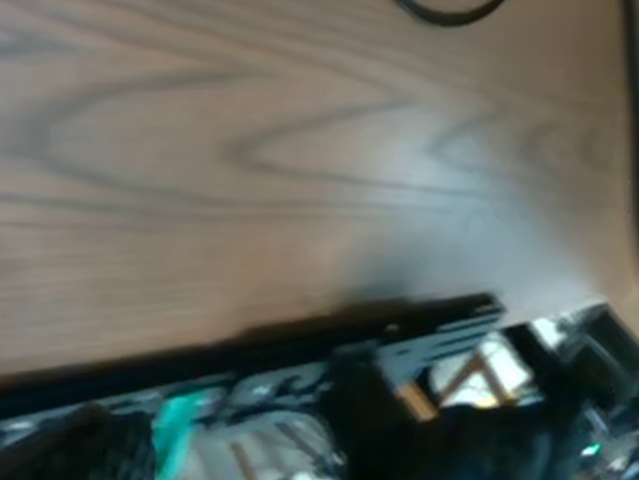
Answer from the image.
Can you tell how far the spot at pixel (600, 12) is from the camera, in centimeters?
Maybe 42.7 cm.
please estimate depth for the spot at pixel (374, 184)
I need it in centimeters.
Somewhere near 44.1 cm.
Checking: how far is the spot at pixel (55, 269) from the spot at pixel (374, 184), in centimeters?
Roughly 17.8 cm.
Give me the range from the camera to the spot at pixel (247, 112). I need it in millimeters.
Somewhere near 348 mm.
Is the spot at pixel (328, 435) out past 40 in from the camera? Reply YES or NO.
NO.
